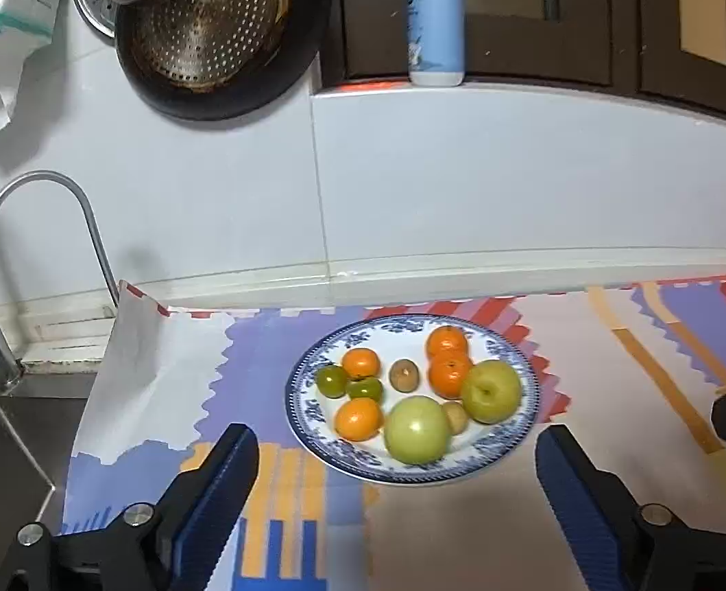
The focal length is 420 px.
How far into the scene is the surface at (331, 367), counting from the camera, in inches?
14.1 in
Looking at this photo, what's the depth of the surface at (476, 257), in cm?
47.2 cm
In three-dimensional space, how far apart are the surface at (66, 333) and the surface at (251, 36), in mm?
466 mm
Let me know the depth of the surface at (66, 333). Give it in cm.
49.9 cm
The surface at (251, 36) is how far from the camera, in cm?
32.2 cm
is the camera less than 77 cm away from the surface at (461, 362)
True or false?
True
